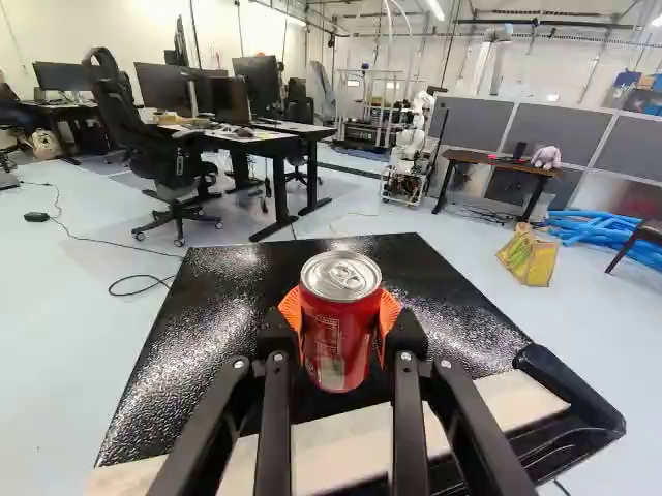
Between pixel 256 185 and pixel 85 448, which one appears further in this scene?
pixel 256 185

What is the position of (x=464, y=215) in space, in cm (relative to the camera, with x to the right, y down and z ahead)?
(145.7, -50.1, 288.0)

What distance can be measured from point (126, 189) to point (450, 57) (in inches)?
279.62

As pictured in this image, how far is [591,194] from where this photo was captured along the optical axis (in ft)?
8.51

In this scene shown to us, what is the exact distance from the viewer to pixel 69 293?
1381 millimetres

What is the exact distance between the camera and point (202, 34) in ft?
15.71

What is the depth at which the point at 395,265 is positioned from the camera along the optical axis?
446 mm

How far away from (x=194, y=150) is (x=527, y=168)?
2.85 m

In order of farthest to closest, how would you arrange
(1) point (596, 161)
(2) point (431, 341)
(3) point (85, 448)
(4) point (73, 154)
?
(4) point (73, 154) > (1) point (596, 161) > (3) point (85, 448) > (2) point (431, 341)

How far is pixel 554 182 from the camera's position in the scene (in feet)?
8.73

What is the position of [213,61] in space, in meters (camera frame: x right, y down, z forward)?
(-2.660, -4.149, 5.121)

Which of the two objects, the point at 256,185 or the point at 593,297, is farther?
the point at 256,185

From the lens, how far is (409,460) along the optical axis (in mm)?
84

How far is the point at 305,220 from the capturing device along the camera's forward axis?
243.5 cm

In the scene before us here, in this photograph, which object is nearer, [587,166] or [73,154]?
[587,166]

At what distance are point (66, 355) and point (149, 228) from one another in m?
1.13

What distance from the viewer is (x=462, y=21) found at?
520.1cm

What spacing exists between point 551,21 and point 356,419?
817.7 cm

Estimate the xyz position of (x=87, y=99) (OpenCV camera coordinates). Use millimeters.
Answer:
(-3376, -2125, 3174)

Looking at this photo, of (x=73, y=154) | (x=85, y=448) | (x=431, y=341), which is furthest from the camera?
(x=73, y=154)

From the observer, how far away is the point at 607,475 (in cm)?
84.1

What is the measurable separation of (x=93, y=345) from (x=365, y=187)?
10.357ft

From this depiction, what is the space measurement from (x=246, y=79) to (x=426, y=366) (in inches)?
98.68
